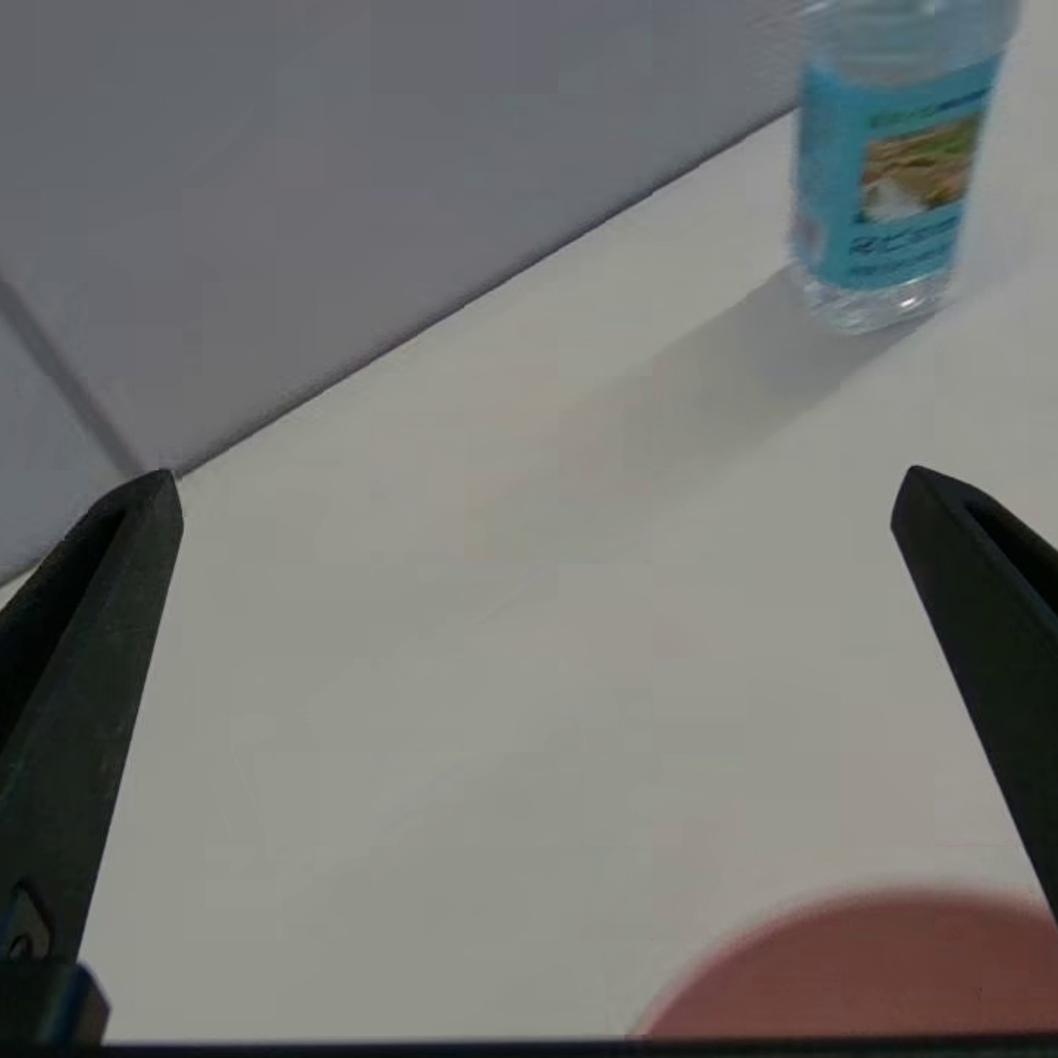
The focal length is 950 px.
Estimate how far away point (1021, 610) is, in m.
0.093
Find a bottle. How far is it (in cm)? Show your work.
Location: (892, 190)
Edges: (796, 152), (971, 170)
Span in the image = √((971 - 796)² + (170 - 152)²) = 176 px
Actual span ≈ 6.0 cm
Distance from the camera = focal length · actual span / span in the image = 950 · 6.0 / 176 = 32.4 cm
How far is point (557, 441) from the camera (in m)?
0.380
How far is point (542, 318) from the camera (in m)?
0.425
